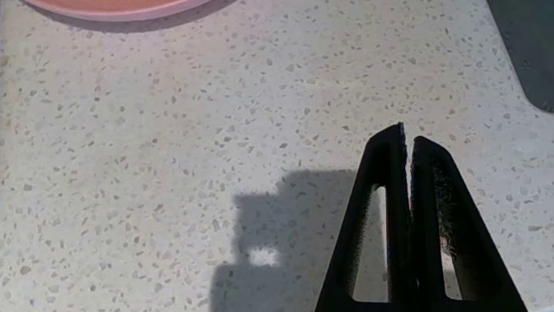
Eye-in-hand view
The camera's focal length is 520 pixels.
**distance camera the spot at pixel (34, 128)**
31.2 cm.

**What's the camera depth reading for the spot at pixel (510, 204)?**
26.4 cm.

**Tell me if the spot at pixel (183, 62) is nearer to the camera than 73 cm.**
Yep.

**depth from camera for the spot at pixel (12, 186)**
29.9 cm.

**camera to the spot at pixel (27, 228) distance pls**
28.9 cm.

